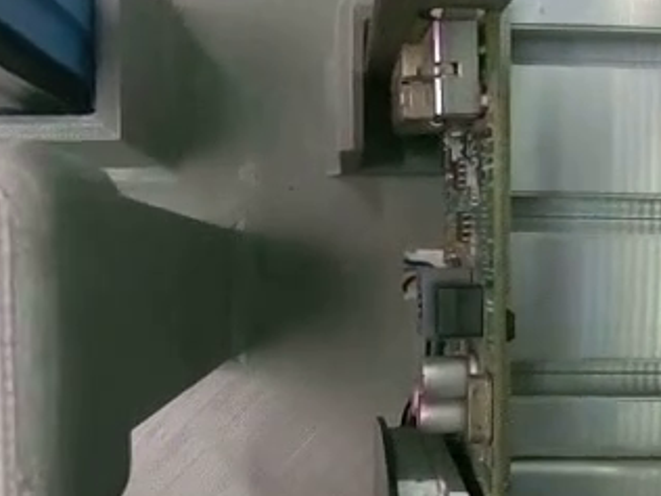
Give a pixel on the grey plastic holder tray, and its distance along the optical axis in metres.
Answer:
(239, 415), 0.193 metres

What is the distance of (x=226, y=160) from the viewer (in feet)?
0.634

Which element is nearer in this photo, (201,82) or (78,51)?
(78,51)

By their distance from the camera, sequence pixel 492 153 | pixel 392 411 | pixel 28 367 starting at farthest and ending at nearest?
pixel 392 411
pixel 492 153
pixel 28 367

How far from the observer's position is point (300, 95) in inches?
7.61

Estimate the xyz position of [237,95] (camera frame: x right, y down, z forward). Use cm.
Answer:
(-2.1, -3.5, 19.4)

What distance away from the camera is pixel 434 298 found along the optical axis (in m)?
0.122

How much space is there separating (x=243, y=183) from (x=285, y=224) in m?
0.014

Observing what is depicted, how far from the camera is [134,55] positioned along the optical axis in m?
0.164

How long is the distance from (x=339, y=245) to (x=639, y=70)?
0.272ft

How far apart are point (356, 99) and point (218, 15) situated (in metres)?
0.058

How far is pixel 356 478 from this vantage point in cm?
19.2

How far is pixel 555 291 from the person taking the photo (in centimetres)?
19.5

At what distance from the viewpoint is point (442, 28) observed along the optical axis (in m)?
0.112

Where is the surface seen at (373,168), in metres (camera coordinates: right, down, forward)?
(0.010, -0.018, 0.189)

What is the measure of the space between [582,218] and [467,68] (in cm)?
9.4

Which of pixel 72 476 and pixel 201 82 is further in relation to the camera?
pixel 201 82

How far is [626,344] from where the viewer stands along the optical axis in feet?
0.638
